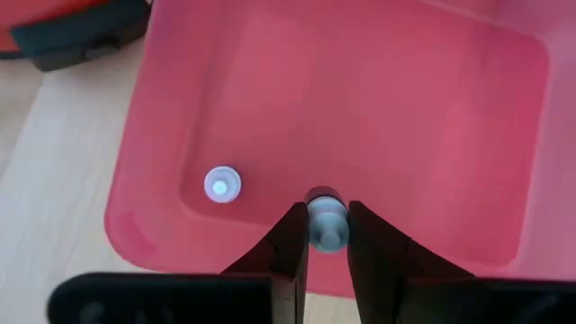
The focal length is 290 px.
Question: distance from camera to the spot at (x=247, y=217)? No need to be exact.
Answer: Looks like 18 centimeters.

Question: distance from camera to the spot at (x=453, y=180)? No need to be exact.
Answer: Looks like 20 centimeters.

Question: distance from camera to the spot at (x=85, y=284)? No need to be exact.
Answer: Looks like 4 centimeters.

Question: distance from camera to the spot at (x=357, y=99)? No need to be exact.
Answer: Looks like 19 centimeters.

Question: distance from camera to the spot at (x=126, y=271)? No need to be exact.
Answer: Looks like 17 centimeters.

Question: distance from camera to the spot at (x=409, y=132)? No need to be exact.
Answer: Looks like 20 centimeters.

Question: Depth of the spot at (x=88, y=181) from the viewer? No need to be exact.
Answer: Around 16 centimeters.

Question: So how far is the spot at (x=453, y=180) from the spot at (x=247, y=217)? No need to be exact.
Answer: Estimated: 14 centimeters.

